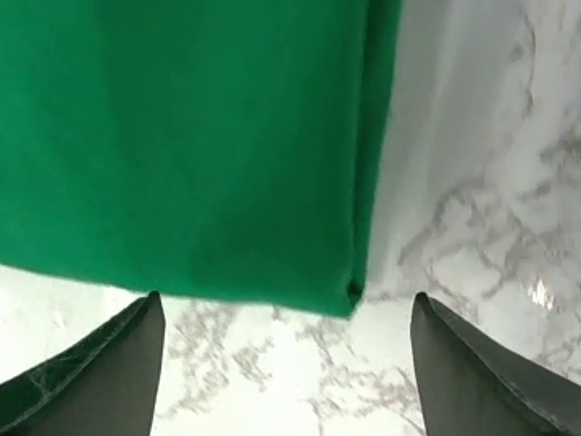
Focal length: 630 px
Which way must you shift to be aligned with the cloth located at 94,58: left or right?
left
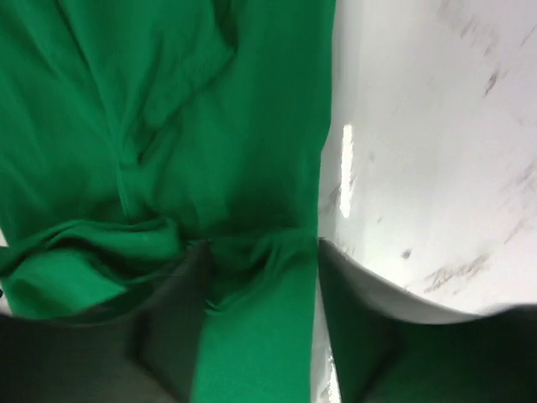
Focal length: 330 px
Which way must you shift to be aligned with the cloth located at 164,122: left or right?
left
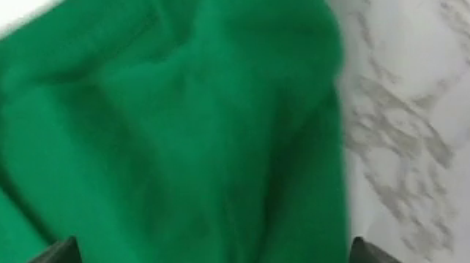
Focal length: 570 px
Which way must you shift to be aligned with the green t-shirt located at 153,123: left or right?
left
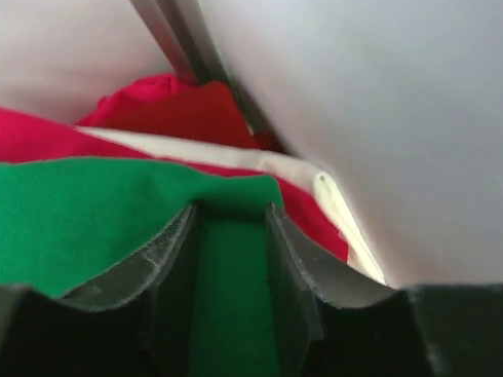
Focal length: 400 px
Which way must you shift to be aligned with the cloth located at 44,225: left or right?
left
